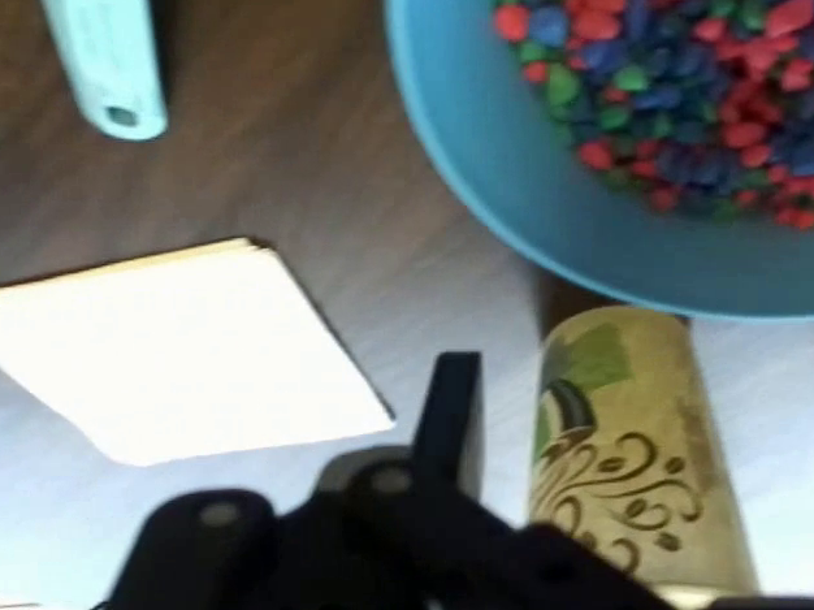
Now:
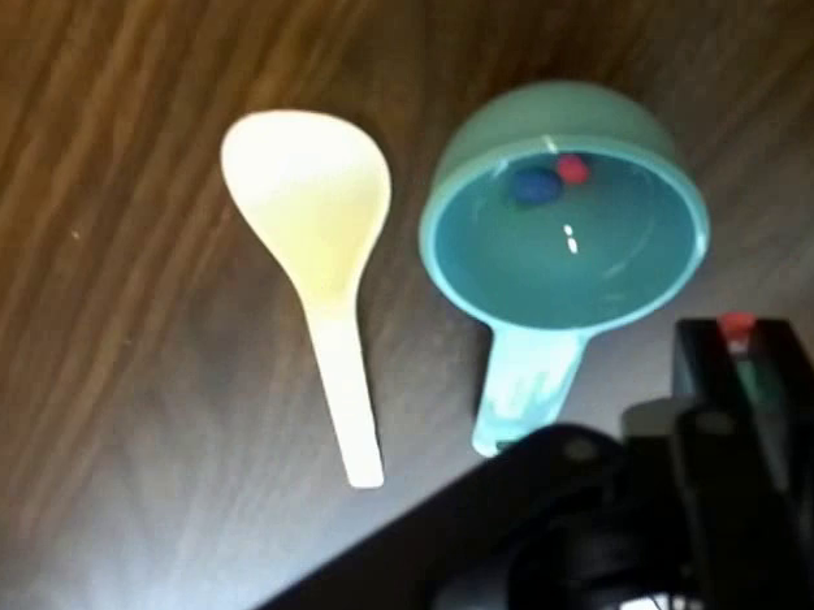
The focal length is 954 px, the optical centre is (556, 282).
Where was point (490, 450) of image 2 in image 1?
[106, 123]
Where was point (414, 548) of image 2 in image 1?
on the gripper
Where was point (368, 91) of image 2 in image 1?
out of view
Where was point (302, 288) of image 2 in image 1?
out of view
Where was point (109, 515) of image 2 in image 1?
out of view
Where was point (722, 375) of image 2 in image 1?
on the gripper
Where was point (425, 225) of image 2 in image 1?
out of view
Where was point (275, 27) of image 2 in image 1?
out of view
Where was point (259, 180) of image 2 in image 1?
out of view
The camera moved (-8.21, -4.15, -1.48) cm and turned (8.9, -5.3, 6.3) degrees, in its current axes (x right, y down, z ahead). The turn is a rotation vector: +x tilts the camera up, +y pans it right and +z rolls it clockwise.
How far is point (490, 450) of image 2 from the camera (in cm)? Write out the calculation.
Match in image 1: (106, 123)
Lens distortion: small
Without the rotation = (106, 123) rotated by (-8.9, 5.3, -6.3) degrees = (207, 319)
Shift in x = 207 - 490 = -283 px
Pixels from centre = 207 - 556 = -349 px
Depth = (focal length × move right - pixels from centre × move ahead) / shift = (954 × (-8.21) - (-349) × (-1.48)) / (-283) = (-7832.34 - 516.52) / (-283) = -8348.86 / (-283) = 29.5 cm
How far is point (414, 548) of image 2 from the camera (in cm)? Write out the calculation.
Match in image 1: it moves with the camera, so can't triangulate
Depth ≈ 10.0 cm
